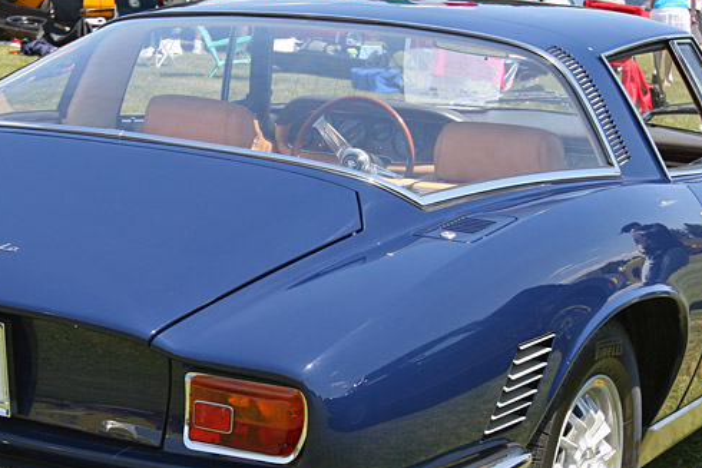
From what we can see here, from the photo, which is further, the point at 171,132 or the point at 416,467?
the point at 171,132

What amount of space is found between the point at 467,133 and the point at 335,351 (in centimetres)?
108

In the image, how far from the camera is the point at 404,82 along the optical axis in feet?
11.5

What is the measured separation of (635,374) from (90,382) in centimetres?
134

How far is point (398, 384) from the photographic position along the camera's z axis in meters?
2.34

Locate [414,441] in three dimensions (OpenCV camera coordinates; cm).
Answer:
(11, 37, 240)

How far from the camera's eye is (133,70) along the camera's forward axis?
356 centimetres

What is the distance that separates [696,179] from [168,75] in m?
1.44

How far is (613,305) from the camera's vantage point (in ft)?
9.59

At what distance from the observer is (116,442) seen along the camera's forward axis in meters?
2.40

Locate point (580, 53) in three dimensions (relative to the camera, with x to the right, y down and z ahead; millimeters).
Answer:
(588, -462, 3520)

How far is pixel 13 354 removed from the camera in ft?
8.03

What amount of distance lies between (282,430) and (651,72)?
7.03 feet

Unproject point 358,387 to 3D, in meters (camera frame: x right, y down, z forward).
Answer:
(0.01, 0.26, 2.28)

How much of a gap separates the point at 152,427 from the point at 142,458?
58 mm

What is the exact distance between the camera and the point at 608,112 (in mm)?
3478

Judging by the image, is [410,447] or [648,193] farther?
[648,193]

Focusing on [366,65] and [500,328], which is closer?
[500,328]

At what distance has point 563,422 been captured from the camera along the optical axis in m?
2.82

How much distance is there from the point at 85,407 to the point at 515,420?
83cm

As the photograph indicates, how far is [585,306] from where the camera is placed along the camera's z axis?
2.83 metres
